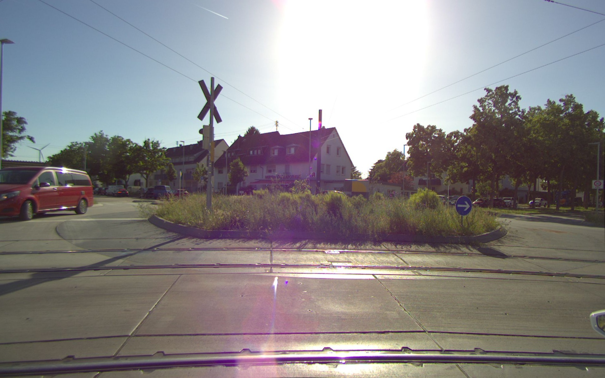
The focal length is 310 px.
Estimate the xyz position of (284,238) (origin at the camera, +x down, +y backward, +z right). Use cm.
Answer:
(121, -823, -53)

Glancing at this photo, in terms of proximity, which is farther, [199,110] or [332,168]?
[332,168]

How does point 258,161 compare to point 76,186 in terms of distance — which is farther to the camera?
point 258,161

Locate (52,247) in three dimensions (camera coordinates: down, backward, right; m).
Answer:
(1.12, -6.43, -5.22)

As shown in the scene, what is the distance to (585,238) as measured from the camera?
31.1ft

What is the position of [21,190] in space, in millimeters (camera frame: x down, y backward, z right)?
(-19, -10712, -9795)

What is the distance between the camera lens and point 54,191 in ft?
40.2

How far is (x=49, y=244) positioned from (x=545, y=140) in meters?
45.5

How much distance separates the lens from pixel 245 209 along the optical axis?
984 cm

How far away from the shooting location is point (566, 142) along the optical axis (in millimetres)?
35325

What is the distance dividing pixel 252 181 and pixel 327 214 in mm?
44399

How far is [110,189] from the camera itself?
196ft

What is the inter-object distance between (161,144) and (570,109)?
63684 mm

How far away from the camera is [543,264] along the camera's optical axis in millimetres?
6253

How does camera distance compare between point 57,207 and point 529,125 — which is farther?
point 529,125

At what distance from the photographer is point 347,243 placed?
7827 millimetres

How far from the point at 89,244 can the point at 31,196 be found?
262 inches

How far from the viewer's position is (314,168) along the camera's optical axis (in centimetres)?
4374

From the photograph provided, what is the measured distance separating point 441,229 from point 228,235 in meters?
6.00

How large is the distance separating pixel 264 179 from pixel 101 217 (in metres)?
35.4

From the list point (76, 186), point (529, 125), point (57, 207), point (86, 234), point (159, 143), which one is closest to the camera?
point (86, 234)

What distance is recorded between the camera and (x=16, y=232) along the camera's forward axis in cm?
781

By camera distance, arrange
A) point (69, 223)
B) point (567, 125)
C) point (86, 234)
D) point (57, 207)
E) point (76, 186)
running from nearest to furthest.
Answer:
1. point (86, 234)
2. point (69, 223)
3. point (57, 207)
4. point (76, 186)
5. point (567, 125)
